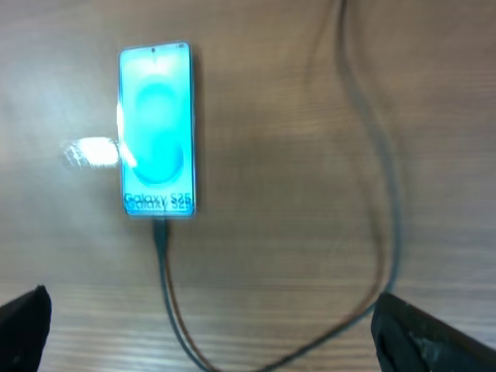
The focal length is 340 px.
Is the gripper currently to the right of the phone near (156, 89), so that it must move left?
yes
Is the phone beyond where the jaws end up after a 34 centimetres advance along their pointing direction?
no
